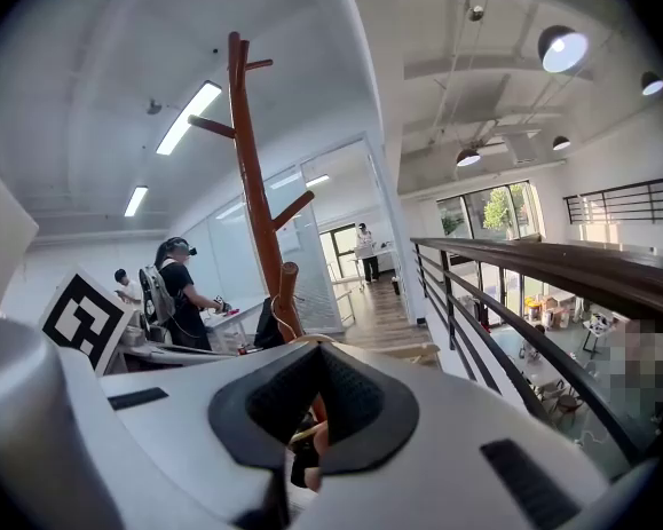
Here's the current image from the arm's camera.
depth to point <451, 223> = 4.51 metres
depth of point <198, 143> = 2.02 metres
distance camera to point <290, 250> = 2.39 metres
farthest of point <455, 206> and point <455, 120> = point <455, 206>
